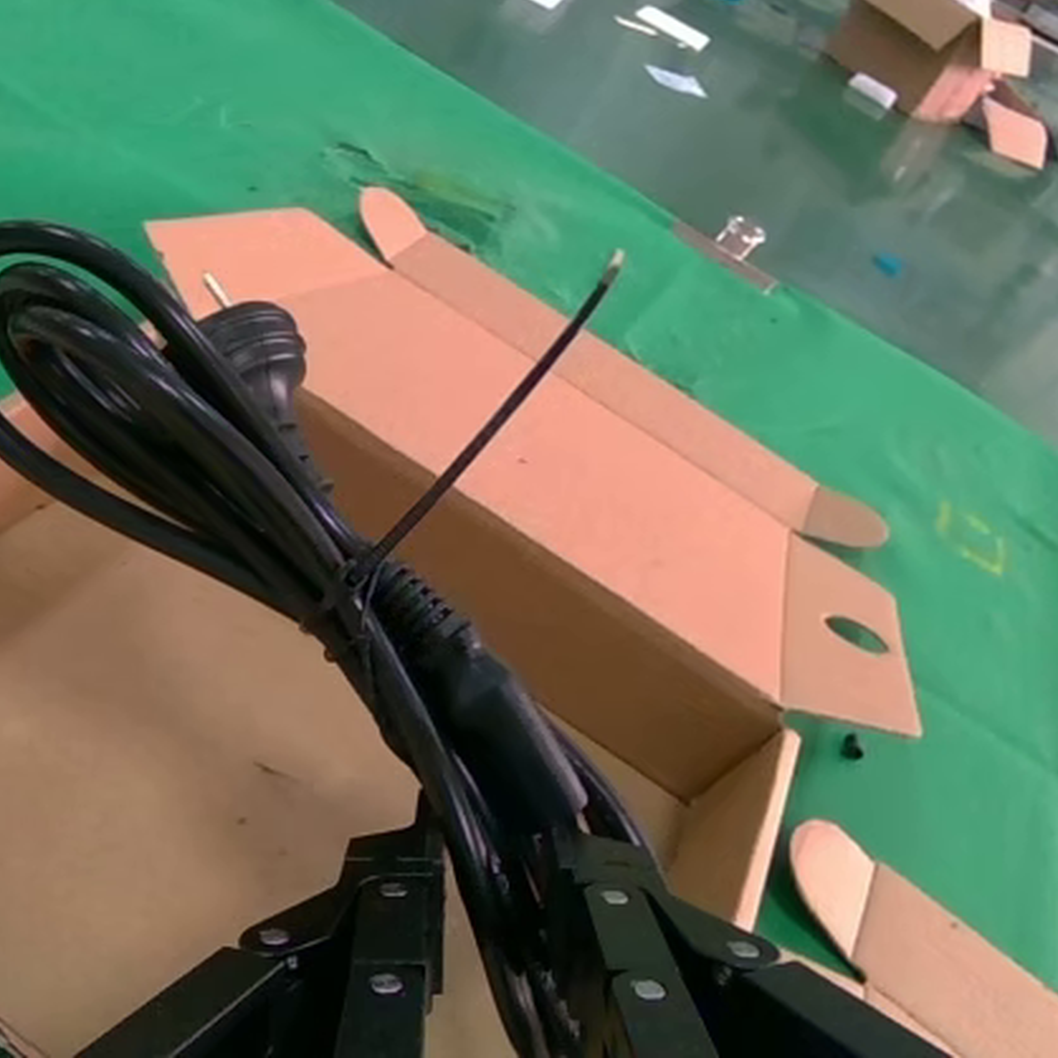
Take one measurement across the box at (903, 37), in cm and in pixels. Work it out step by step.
True size: about 60.0 cm
Opposite edges: (848, 8), (989, 83)
Size in the image = sqrt((989 - 848)^2 + (83 - 8)^2) = 160 px
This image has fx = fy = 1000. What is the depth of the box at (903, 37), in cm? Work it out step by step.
Distance = focal length * true size / size in the image = 1000 * 60.0 / 160 = 375.0 cm
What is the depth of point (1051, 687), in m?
0.446
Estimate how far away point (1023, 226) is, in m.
3.678
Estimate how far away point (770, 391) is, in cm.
54.5
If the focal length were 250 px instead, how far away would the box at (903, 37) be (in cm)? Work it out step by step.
Distance = focal length * true size / size in the image = 250 * 60.0 / 160 = 93.8 cm
